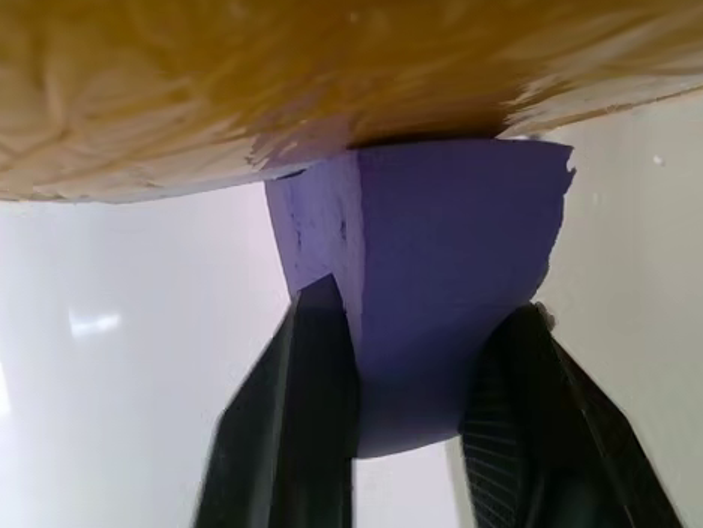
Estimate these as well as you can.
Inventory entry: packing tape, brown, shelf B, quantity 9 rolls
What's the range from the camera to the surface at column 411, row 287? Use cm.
6.7 cm.
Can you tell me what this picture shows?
A close-up of a black two-fingered gripper holding a purple block-like piece against a shiny brown, tape-like surface, with a glossy pale surface behind.
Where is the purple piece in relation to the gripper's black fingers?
The purple piece is between the two black fingers.
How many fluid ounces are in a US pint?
16 fluid ounces
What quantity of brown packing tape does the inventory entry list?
The entry lists 9 rolls.
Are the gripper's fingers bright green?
No, the fingers are black.
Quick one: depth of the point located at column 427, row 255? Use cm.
6.5 cm.
